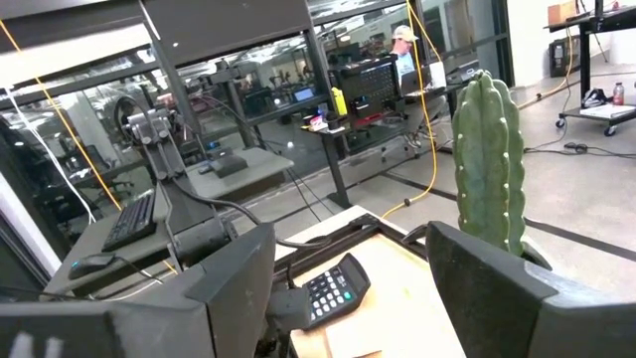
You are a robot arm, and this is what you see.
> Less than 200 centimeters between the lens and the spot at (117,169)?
nope
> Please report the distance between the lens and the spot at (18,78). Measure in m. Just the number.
2.736
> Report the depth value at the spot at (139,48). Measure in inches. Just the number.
118.9
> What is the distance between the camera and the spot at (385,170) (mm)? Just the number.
3680
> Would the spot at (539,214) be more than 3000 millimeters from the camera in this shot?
nope
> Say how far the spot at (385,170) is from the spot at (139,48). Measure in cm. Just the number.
278.5
